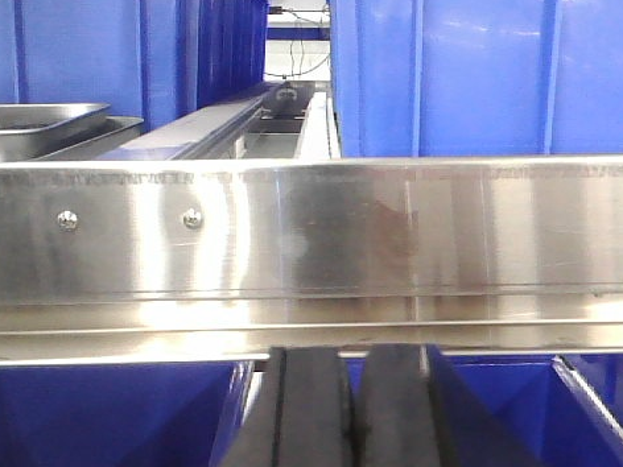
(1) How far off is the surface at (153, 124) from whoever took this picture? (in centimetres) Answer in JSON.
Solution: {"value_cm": 55.7}
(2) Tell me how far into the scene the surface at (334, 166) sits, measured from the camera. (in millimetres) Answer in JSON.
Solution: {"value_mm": 294}
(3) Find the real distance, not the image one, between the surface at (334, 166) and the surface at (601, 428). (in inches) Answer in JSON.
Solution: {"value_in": 25.9}
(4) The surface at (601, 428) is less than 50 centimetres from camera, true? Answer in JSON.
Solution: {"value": false}
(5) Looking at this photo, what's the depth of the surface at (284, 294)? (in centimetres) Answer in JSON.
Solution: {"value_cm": 31.0}
